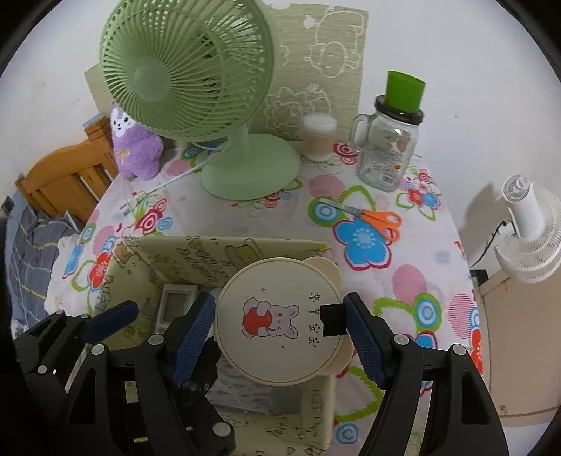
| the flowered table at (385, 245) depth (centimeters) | 26 |
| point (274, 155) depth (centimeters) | 34 |
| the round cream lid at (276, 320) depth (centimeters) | 11 |
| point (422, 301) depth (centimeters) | 22 |
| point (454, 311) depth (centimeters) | 20 |
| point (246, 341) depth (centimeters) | 11 |
